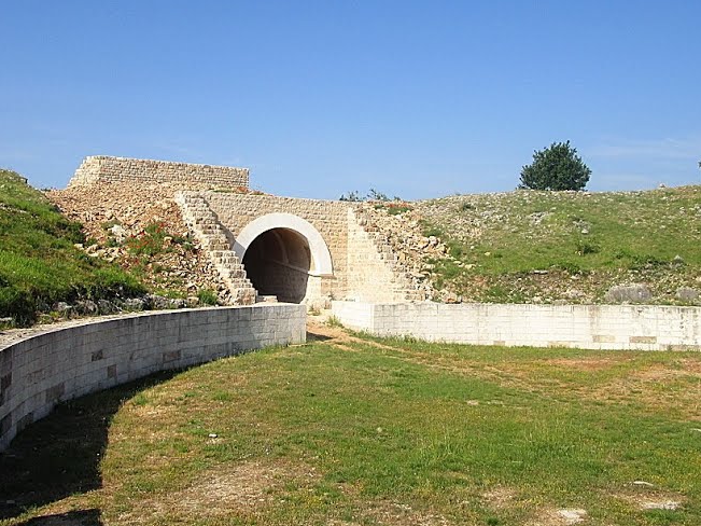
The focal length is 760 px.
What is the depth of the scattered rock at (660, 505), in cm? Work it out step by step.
Endpoints: (638, 504), (681, 504)
Physical size ≈ 39.4 cm
Apparent size = 681 - 638 = 43 px
Distance from the camera = focal length × physical size / apparent size = 760 × 39.4 / 43 = 696.4 cm
